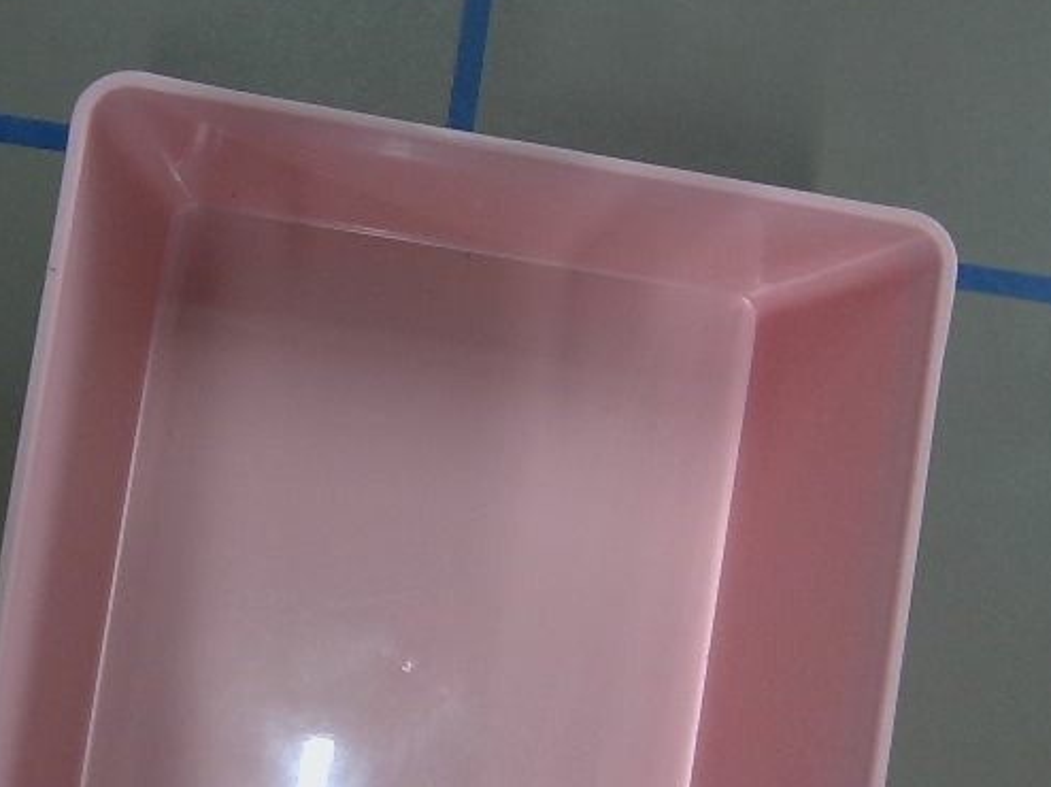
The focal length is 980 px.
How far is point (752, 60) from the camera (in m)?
0.377
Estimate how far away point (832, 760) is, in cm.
29.2
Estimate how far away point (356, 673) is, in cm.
36.1
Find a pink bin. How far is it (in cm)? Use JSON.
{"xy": [445, 588], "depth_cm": 36.5}
